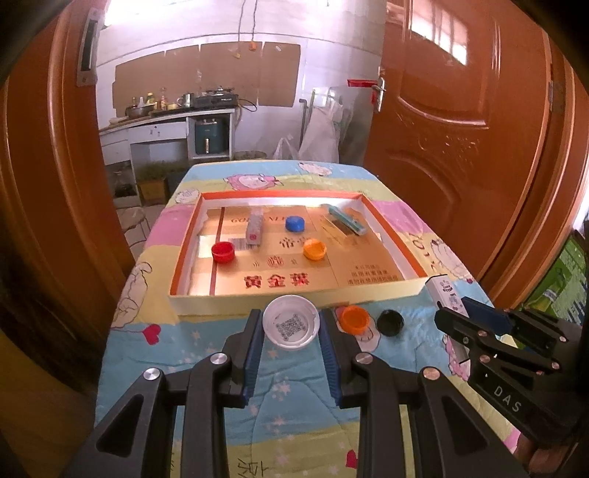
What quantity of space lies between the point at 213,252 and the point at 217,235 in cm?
4.9

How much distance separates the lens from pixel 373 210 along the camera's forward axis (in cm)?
37.7

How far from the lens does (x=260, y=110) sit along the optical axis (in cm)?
168.4

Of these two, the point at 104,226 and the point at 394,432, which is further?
the point at 104,226

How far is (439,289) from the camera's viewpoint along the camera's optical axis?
0.514ft

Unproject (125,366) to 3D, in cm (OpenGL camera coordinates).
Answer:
(-16.2, -10.6, -15.5)

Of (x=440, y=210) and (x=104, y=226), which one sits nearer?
(x=104, y=226)

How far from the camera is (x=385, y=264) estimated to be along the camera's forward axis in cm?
30.6

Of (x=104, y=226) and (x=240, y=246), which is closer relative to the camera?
(x=104, y=226)

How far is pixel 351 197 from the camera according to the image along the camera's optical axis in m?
0.412

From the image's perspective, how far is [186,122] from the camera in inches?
49.52

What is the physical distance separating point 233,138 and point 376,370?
6.059ft

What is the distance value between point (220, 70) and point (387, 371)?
2.234 metres

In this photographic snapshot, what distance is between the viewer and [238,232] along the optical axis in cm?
32.6

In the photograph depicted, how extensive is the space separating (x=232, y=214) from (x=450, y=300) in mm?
337

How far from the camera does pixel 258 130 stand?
1789mm

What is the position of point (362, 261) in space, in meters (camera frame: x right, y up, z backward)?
(0.097, -0.007, -0.304)

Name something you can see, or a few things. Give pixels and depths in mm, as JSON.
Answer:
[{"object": "orange cap", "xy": [315, 249], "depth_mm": 298}, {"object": "blue cap", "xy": [295, 223], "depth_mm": 337}, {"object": "red cap", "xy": [223, 252], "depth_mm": 282}, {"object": "flat box", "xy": [257, 294], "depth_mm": 207}, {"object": "black cap", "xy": [391, 322], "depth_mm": 223}]
